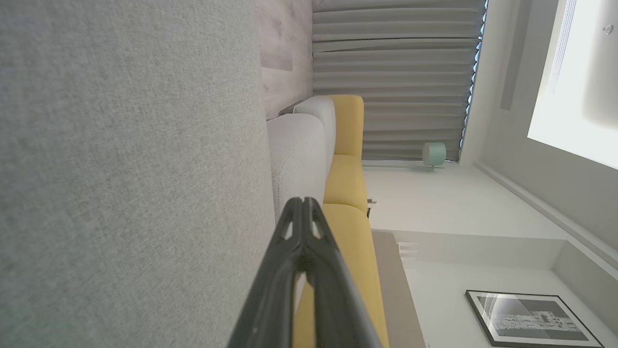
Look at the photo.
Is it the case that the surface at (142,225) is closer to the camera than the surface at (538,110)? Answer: Yes.
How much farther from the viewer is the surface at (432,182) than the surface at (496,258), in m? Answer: 0.98
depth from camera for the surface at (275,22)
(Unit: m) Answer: 1.68
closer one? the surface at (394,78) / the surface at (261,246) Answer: surface at (261,246)
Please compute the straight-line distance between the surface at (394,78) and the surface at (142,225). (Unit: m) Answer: 3.65
